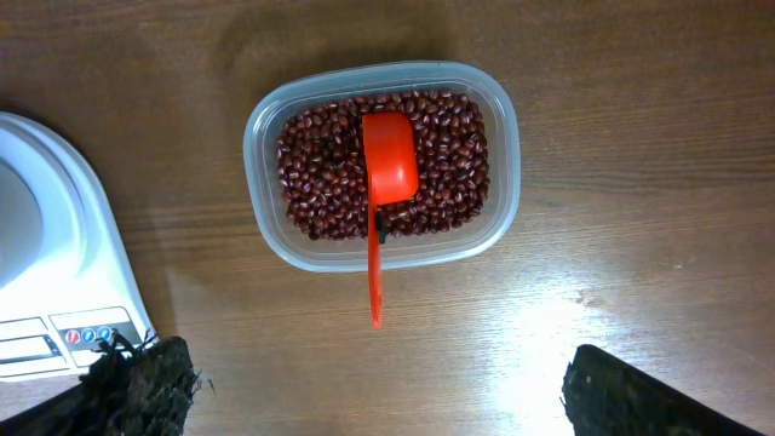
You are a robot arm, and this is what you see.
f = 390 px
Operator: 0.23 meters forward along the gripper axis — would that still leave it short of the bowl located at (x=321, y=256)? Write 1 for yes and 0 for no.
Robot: 0
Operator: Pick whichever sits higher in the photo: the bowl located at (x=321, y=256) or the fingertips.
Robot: the bowl located at (x=321, y=256)
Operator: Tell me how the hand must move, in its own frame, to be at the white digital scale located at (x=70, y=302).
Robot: left 0.255 meters / down 0.122 meters / forward 0.184 meters
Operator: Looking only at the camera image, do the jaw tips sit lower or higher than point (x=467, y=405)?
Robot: higher
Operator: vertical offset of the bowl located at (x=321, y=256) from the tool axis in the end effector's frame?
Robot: down 0.056 meters
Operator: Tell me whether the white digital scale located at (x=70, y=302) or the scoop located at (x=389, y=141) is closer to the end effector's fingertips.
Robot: scoop
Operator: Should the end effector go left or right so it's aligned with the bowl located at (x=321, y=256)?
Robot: left
